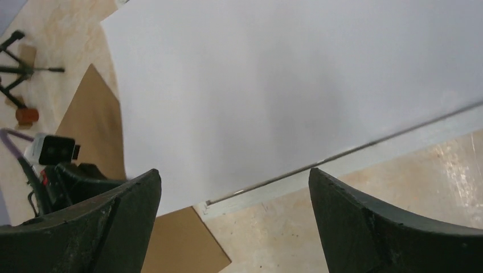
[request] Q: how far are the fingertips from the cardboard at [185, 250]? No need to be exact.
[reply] 283 mm
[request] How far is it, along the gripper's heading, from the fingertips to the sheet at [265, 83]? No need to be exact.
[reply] 157 mm
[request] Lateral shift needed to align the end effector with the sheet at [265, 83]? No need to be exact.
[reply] Right by 33 mm
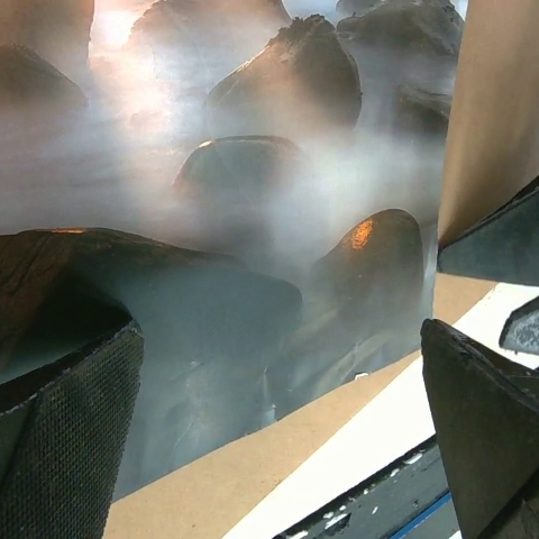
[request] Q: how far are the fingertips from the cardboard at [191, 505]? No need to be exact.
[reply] 99 mm
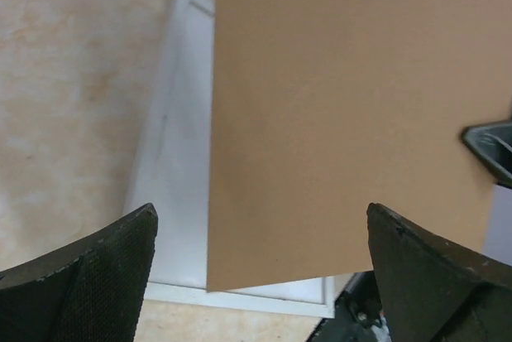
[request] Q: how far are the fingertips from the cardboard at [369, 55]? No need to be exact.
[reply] 192 mm
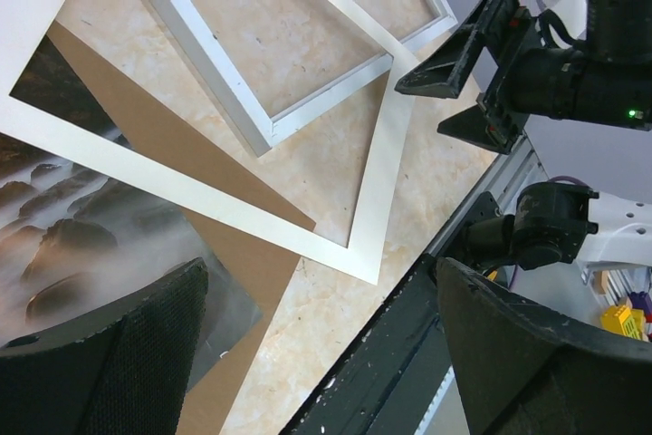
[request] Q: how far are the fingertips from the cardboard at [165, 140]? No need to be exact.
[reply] 229 mm
